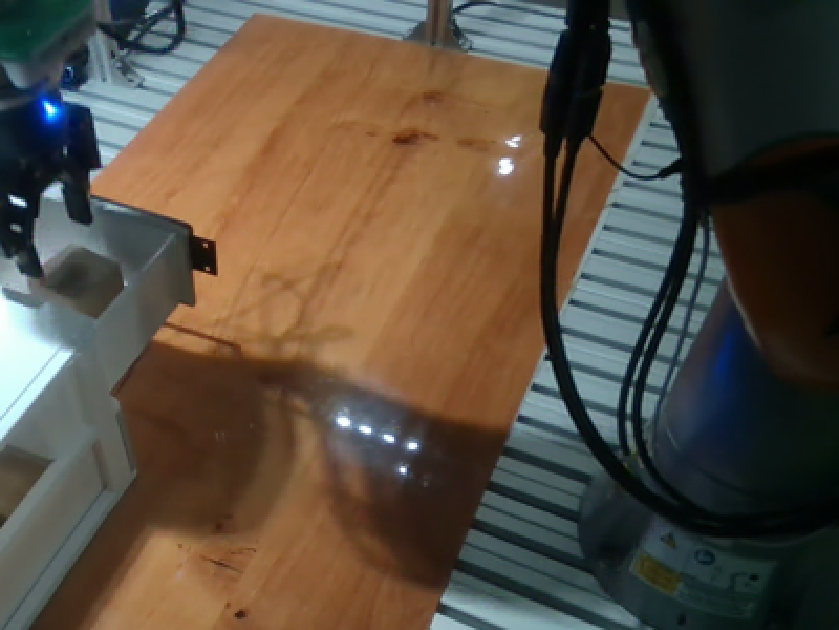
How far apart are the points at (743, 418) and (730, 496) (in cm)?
5.5
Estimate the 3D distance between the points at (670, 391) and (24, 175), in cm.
51.5
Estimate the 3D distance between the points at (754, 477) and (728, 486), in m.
0.018
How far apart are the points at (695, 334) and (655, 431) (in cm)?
7.6
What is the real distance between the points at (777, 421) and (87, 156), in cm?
57.2
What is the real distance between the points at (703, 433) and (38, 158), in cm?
53.9
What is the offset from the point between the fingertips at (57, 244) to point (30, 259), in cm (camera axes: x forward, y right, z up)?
-4.1, -1.3, -1.8
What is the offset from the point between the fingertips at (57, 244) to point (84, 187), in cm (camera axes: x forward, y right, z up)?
-0.3, 2.4, 4.9
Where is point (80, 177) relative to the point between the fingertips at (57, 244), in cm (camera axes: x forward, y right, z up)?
-2.2, 2.5, 5.4
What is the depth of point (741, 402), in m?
0.665
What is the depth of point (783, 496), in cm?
65.4
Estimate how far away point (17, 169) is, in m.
0.744
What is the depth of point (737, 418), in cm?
66.4
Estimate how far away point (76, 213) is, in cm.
85.2
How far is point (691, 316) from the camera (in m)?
0.706
